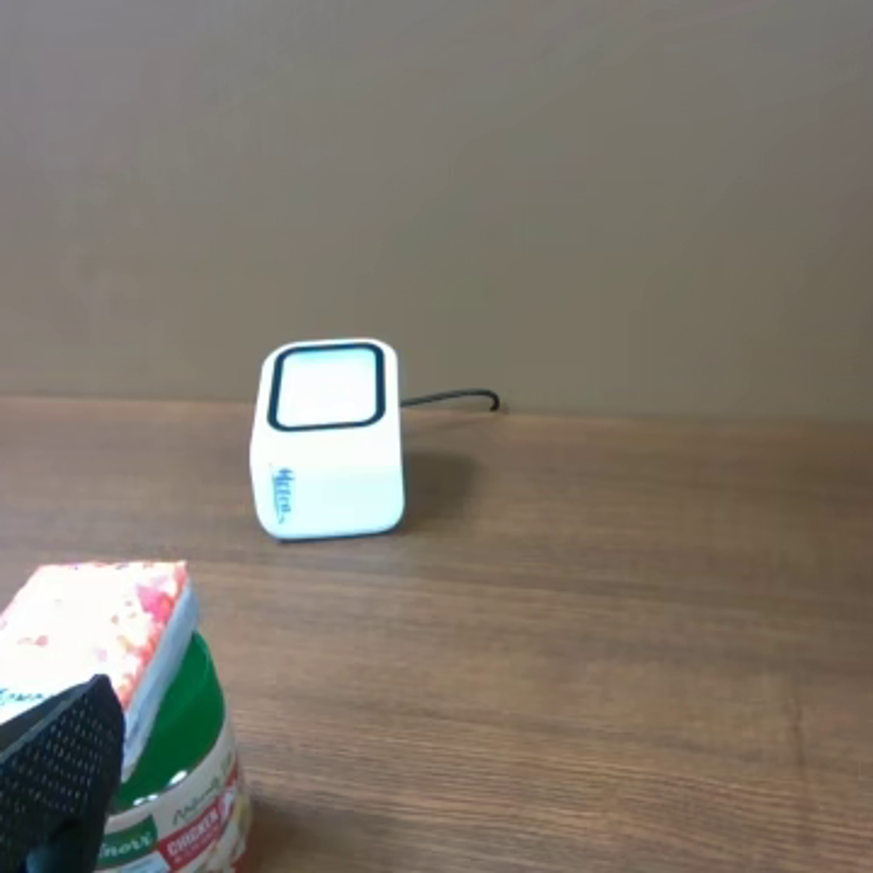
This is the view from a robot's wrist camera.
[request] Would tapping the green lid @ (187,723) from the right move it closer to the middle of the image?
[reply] no
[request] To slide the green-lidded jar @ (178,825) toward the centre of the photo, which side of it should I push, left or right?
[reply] left
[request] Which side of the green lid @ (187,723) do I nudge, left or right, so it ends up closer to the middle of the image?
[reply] left
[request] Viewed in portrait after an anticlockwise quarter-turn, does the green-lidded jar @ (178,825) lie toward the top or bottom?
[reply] bottom
